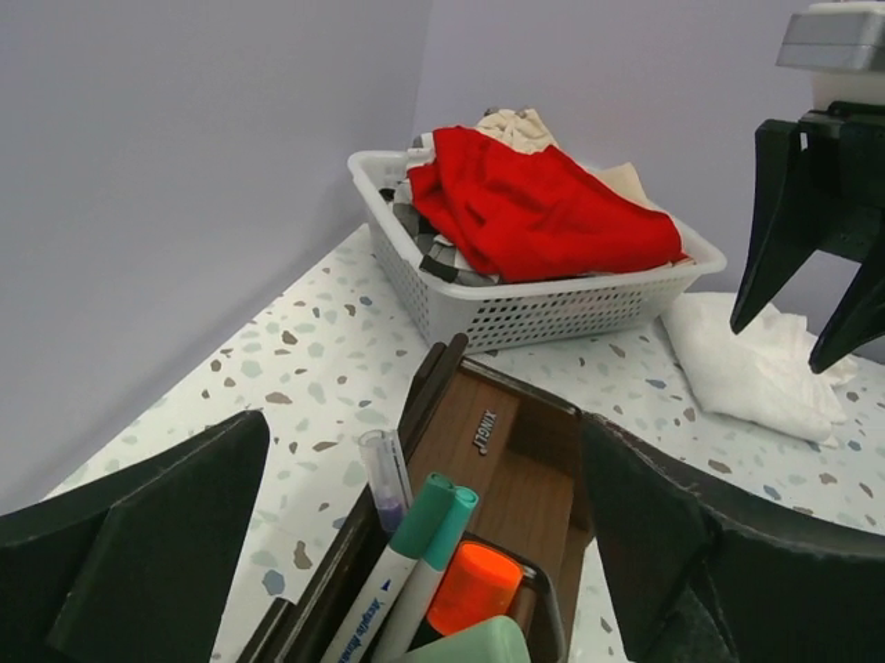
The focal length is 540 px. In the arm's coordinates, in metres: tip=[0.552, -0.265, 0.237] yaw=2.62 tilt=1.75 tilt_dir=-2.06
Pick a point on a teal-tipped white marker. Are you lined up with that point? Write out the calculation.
Teal-tipped white marker: at (416, 554)
Spot straight below the gripper: (392, 562)
Error right in the picture ≈ 0.009 m
Error up in the picture ≈ 0.003 m
Picture right, in the arm's axes = (cos(yaw), sin(yaw)) = (cos(2.62), sin(2.62)) = (-0.867, 0.498)
Picture up, in the arm's axes = (-sin(yaw), cos(yaw)) = (-0.498, -0.867)
Move = error right * picture right + error up * picture up = 0.009 * (-0.867, 0.498) + 0.003 * (-0.498, -0.867) = (-0.009, 0.002) m
New position = tip + move = (0.552, -0.265) + (-0.009, 0.002) = (0.543, -0.263) m
Distance to move = sqrt((-0.009)^2 + 0.002^2) = 0.009 m
Lined up (within 0.02 m)? 0.009 < 0.02, so yes
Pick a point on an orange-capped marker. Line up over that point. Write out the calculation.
Orange-capped marker: at (470, 587)
Spot straight below the gripper: (392, 562)
Error right in the picture ≈ 0.031 m
Error up in the picture ≈ -0.003 m
Picture right, in the arm's axes = (cos(yaw), sin(yaw)) = (cos(2.62), sin(2.62)) = (-0.867, 0.498)
Picture up, in the arm's axes = (-sin(yaw), cos(yaw)) = (-0.498, -0.867)
Move = error right * picture right + error up * picture up = 0.031 * (-0.867, 0.498) + (-0.003) * (-0.498, -0.867) = (-0.025, 0.018) m
New position = tip + move = (0.552, -0.265) + (-0.025, 0.018) = (0.527, -0.247) m
Distance to move = sqrt((-0.025)^2 + 0.018^2) = 0.031 m
Lined up before moving (within 0.02 m)? 0.031 >= 0.02, so no
